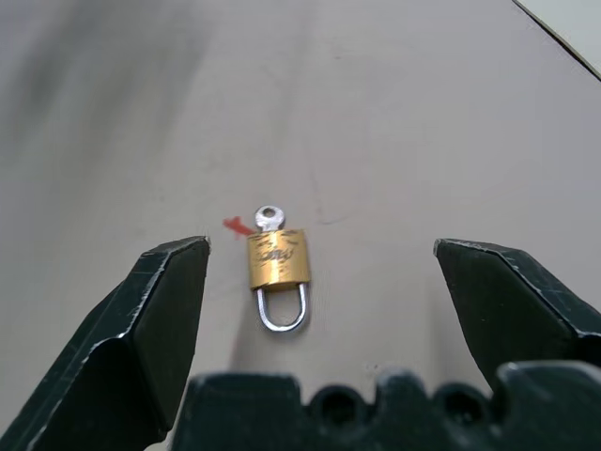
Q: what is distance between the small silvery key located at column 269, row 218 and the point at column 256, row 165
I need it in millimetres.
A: Approximately 29 mm.
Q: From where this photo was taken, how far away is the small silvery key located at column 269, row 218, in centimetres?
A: Approximately 15.3 cm.
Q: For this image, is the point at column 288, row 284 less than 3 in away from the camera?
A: No.
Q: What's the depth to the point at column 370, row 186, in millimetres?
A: Approximately 161 mm.
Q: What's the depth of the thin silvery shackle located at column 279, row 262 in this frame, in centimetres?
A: Approximately 14.0 cm.
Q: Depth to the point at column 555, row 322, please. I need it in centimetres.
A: Approximately 6.1 cm.
